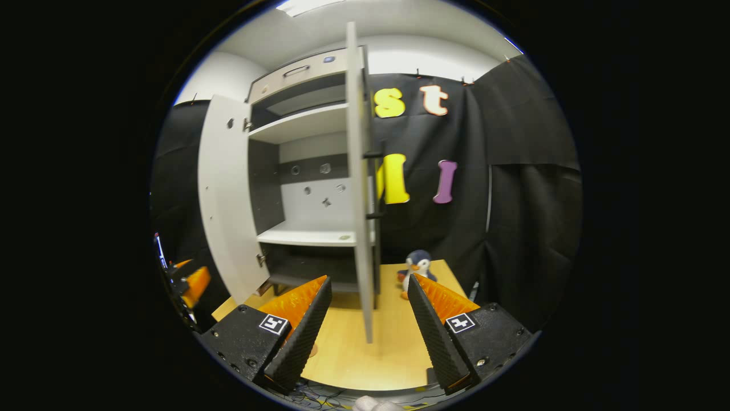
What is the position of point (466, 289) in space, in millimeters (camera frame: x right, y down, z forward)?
(925, 832, 1305)

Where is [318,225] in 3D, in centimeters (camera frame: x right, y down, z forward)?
(-20.5, 7.5, 74.9)

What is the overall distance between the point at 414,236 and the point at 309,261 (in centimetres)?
67.7

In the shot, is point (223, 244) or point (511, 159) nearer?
point (223, 244)

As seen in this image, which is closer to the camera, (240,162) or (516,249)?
(240,162)

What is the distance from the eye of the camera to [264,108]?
60.8 cm

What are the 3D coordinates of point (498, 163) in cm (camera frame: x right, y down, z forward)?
(93.8, -37.4, 97.8)

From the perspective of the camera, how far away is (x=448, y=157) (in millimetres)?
1005

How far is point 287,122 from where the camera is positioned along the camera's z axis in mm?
505

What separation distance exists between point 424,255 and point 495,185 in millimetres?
904

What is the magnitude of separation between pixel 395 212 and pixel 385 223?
0.326 ft

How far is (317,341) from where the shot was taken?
1.443 ft

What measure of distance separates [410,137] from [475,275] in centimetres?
138.1

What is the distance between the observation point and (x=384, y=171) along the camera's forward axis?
0.94 meters

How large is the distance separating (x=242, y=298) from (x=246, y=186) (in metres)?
0.50

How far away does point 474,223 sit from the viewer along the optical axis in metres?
1.16

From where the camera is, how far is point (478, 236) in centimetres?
118.6

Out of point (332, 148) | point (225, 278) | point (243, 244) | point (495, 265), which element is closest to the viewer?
point (225, 278)

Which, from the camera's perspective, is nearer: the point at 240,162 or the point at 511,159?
the point at 240,162

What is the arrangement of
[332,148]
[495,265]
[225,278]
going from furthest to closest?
[495,265]
[332,148]
[225,278]

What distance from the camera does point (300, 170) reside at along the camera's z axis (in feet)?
2.65

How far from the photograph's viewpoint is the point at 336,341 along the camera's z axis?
450 mm

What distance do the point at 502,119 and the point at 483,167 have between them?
461 mm
